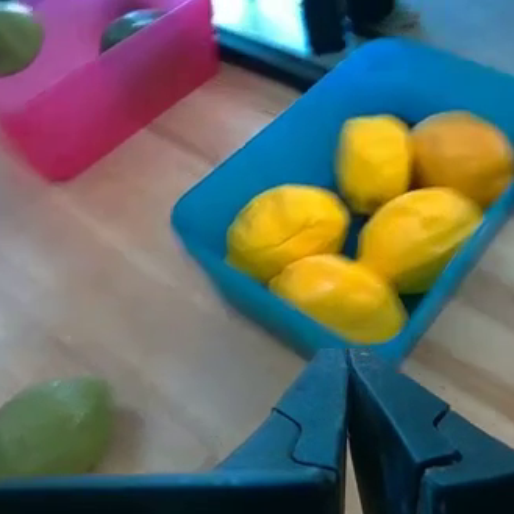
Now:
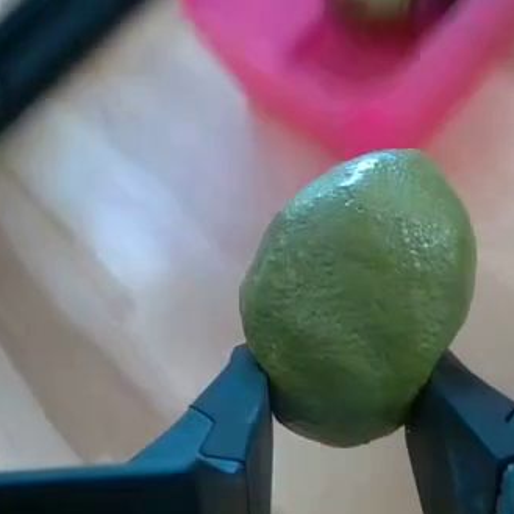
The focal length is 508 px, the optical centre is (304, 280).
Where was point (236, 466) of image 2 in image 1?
on the gripper
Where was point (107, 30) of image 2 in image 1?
out of view
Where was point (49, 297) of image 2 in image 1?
out of view
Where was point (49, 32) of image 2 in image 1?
out of view
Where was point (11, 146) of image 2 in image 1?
out of view
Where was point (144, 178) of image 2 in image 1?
out of view
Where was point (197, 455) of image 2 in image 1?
on the gripper
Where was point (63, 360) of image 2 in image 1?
out of view
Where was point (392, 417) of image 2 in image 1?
on the gripper
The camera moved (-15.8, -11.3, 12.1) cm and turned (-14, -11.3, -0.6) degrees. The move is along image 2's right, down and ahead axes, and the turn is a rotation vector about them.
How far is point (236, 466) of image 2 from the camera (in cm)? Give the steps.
Match in image 1: it moves with the camera, so can't triangulate
Depth ≈ 5.8 cm
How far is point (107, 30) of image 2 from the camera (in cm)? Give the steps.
Match in image 1: out of view, so can't triangulate
Depth ≈ 34.0 cm
